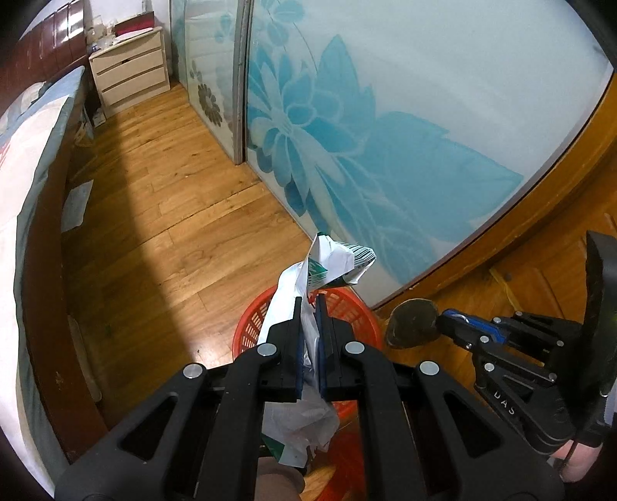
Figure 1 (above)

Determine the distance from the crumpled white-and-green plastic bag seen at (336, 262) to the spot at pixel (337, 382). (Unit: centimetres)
7.5cm
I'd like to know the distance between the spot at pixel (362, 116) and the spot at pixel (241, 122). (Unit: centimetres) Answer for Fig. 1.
52.6cm
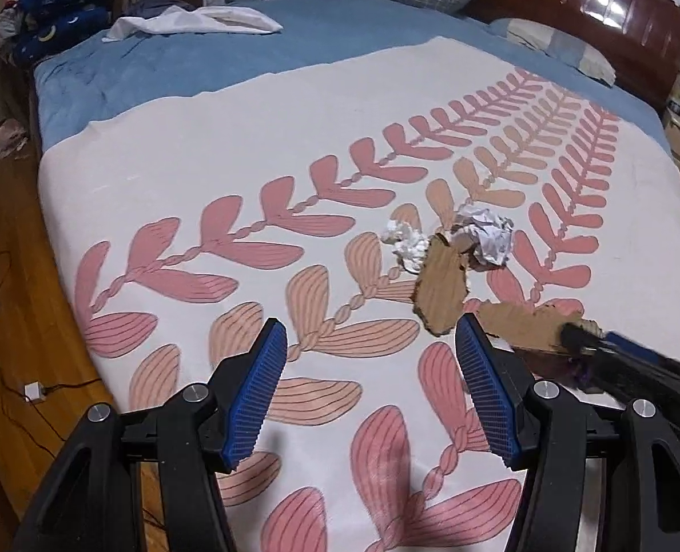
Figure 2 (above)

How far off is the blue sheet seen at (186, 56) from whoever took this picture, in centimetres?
64.8cm
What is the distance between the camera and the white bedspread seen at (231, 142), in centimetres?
41.4cm
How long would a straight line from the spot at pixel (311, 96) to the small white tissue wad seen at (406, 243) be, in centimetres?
35.8cm
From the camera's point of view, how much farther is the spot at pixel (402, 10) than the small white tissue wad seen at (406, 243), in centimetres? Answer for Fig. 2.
85.5cm
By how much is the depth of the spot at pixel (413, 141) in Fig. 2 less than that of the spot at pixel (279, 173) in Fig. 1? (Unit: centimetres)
26.5cm
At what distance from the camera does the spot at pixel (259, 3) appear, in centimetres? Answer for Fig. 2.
110.1cm
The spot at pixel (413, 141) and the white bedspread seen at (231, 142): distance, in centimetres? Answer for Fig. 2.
25.1cm
